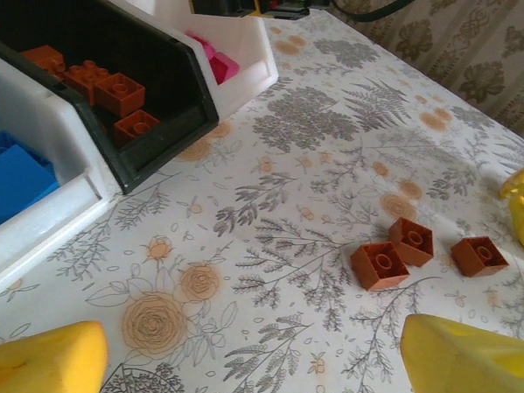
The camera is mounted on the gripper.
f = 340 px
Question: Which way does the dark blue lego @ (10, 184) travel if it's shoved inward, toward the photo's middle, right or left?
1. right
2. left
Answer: 1.

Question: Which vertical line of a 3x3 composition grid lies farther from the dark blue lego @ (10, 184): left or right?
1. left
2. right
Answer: 2.

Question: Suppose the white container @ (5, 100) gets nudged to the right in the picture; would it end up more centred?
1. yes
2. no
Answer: 1.

